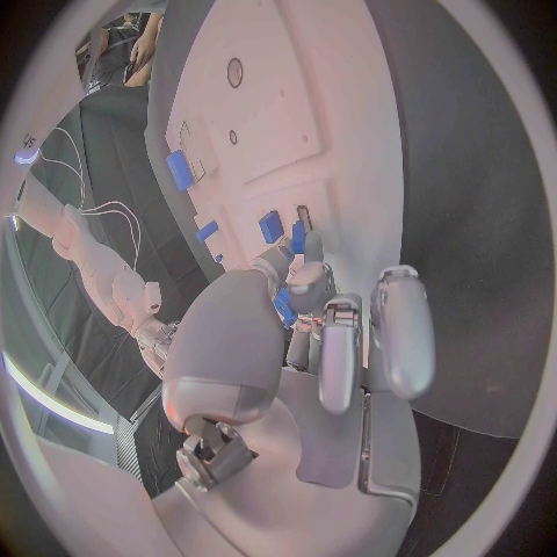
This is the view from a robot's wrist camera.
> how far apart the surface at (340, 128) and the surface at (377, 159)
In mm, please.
Approximately 29 millimeters.
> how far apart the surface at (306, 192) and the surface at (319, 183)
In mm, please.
Approximately 13 millimeters.
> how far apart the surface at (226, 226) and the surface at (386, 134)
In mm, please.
Approximately 238 millimeters.
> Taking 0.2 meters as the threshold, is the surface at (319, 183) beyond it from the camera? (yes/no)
no
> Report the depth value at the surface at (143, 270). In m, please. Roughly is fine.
About 0.90 meters from the camera.
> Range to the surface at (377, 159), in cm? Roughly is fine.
Roughly 8 centimeters from the viewpoint.
